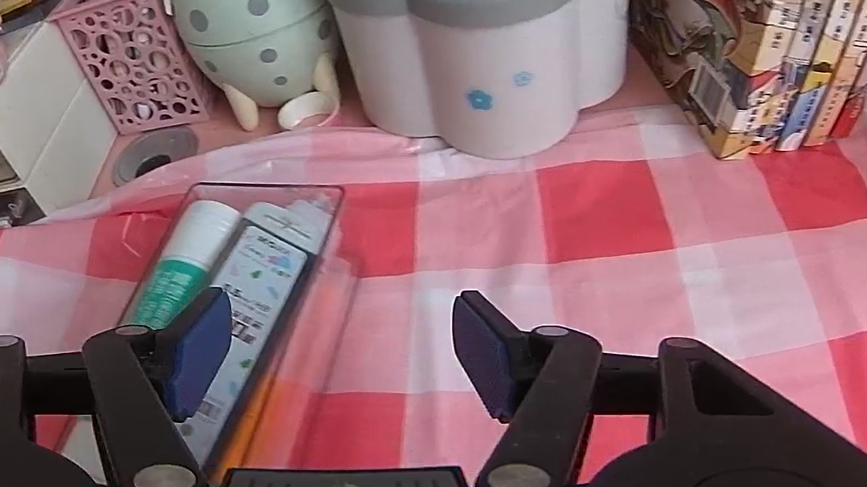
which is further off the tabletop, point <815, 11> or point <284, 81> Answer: Point <815, 11>
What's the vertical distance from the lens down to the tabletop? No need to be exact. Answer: 8 in
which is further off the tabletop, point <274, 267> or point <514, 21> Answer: Point <514, 21>
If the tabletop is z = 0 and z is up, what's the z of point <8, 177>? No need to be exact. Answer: 2 in
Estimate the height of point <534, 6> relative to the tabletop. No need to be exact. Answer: 3 in
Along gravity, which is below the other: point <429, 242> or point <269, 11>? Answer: Point <429, 242>
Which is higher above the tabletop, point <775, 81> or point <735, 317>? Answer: Point <775, 81>
